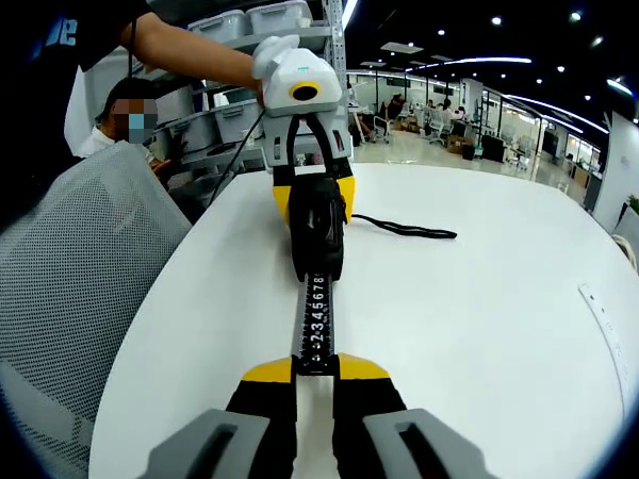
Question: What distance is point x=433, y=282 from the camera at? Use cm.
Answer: 19.5 cm.

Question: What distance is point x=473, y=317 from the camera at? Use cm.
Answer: 15.6 cm.

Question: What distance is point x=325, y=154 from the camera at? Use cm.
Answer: 22.6 cm.

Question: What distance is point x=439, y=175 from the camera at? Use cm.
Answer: 45.1 cm.

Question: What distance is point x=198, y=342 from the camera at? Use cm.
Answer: 15.5 cm.

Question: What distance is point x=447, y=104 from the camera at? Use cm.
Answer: 440.2 cm.

